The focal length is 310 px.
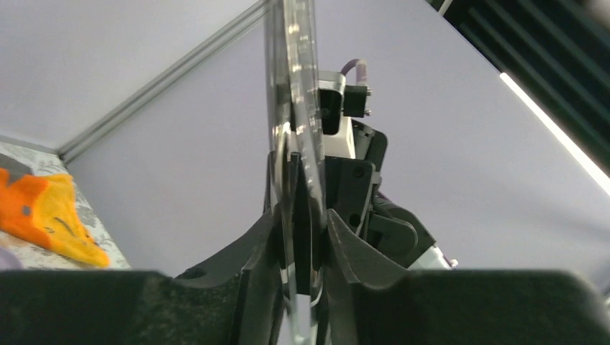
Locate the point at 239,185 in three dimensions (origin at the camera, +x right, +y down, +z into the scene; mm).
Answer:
(-164, 22, 754)

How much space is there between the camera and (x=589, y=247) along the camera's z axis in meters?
0.693

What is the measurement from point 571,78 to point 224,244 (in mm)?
2570

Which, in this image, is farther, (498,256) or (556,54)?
(556,54)

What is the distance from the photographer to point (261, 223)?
0.120 metres

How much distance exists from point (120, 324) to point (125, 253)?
0.827 metres

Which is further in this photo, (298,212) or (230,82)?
(230,82)

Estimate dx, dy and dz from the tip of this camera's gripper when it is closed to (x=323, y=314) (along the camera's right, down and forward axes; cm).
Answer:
(1.1, 5.1, 0.6)

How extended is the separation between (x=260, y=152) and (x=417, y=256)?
528 millimetres

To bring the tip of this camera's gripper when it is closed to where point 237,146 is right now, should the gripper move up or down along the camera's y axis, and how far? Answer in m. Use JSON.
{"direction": "up", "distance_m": 0.092}

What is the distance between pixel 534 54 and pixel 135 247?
2.796m

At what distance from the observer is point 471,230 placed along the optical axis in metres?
0.707

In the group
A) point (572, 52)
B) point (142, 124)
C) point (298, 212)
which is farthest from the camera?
point (572, 52)

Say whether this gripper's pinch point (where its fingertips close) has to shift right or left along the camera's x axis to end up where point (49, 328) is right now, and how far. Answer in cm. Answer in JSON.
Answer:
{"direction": "left", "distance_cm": 2.3}

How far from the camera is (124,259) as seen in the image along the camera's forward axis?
26.53 inches

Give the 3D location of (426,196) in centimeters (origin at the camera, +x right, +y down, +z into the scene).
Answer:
(28.1, 4.8, 72.1)

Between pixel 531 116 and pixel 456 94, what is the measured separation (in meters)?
0.186

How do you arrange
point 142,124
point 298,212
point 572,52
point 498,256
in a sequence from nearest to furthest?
point 298,212
point 498,256
point 142,124
point 572,52

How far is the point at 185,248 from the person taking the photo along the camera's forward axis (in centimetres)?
73.1

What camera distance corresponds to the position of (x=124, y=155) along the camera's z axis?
0.770 m

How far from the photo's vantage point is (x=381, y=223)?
293 millimetres

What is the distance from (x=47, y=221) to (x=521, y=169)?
38.30 inches

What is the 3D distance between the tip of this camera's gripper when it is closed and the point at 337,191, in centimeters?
6.7

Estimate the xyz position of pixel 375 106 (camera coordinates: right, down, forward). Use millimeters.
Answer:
(168, -169, 757)

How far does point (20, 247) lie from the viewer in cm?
45.9

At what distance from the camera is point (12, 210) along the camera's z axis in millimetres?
462
